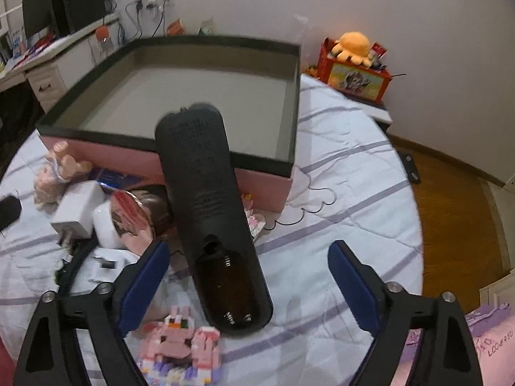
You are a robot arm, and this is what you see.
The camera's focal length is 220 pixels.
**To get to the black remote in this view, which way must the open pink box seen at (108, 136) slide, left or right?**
Right.

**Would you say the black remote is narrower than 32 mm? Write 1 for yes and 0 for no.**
0

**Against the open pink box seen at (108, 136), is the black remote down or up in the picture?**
Down.

